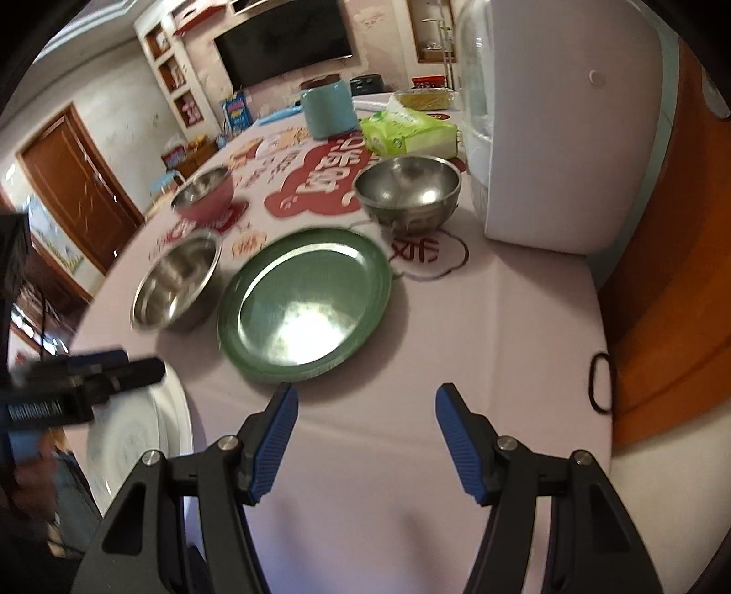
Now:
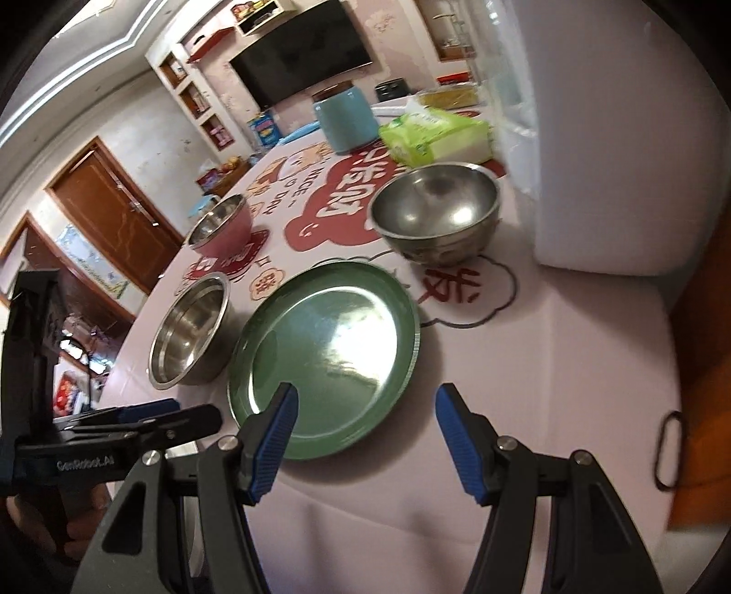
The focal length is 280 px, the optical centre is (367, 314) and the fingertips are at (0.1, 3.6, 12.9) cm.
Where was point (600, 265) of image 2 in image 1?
[538, 242]
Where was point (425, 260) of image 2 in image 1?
[397, 226]
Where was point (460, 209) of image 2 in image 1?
[427, 192]
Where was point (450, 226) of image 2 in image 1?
[418, 203]
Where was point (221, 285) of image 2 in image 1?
[212, 241]
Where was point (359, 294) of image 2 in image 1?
[340, 252]
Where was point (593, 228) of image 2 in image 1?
[531, 211]
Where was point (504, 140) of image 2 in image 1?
[469, 142]
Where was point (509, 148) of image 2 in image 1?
[471, 149]
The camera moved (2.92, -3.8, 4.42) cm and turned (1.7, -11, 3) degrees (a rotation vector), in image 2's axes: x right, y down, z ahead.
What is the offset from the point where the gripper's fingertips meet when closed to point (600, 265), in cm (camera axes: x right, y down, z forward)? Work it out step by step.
Same point in image 1: (538, 242)
Lens distortion: too large to triangulate
Depth by eye ≈ 15.0 cm
Right of the camera ≈ 17.2 cm
Down from the camera ≈ -3.6 cm
Offset = (right, down, depth) - fingertips = (17.2, -3.6, 15.0) - (0.1, 3.6, 12.9) = (17.1, -7.2, 2.1) cm
Is that point where the fingertips would close? no
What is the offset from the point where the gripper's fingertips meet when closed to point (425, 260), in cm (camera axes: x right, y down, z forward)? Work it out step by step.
Same point in image 1: (397, 226)
Lens distortion: too large to triangulate
Depth by eye ≈ 21.0 cm
Right of the camera ≈ 4.5 cm
Down from the camera ≈ -4.2 cm
Offset = (right, down, depth) - fingertips = (4.5, -4.2, 21.0) - (0.1, 3.6, 12.9) = (4.4, -7.8, 8.1) cm
Is that point where the fingertips would close? no
